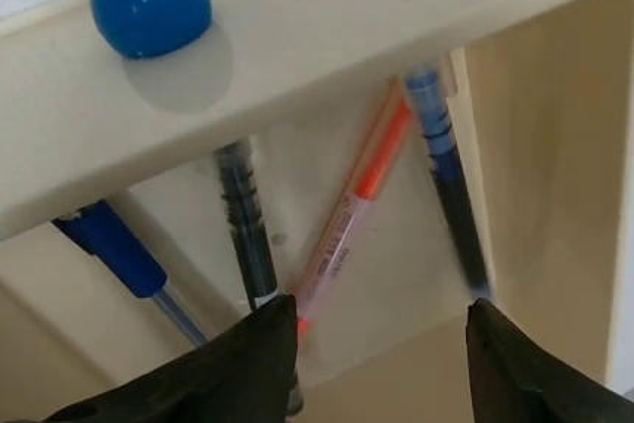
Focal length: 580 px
Taken left-right from the claw, the blue pen at (423, 80) is located 0.4 inches right.
Ignoring sideways offset, the blue pen at (423, 80) is ahead of the fingertips along the tool axis by 1.6 inches.
Ignoring sideways offset, the orange pen at (364, 183) is ahead of the fingertips along the tool axis by 1.9 inches.
